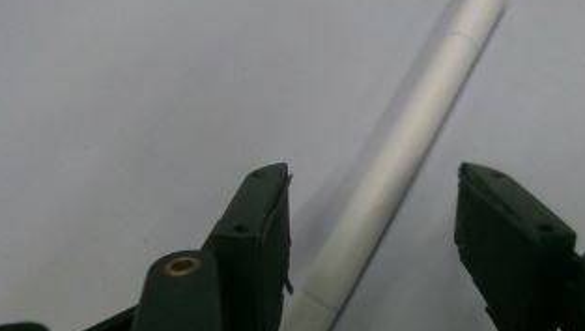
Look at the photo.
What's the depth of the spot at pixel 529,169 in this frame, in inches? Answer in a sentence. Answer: The spot at pixel 529,169 is at a depth of 4.7 in.
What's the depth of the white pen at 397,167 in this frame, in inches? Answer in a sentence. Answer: The white pen at 397,167 is at a depth of 4.6 in.
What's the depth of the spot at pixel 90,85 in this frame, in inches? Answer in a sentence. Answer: The spot at pixel 90,85 is at a depth of 6.1 in.
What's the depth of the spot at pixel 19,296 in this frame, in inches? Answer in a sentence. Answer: The spot at pixel 19,296 is at a depth of 5.3 in.
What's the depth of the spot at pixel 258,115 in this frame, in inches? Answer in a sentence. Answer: The spot at pixel 258,115 is at a depth of 5.5 in.
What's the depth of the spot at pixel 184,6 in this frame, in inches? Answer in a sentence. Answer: The spot at pixel 184,6 is at a depth of 6.2 in.
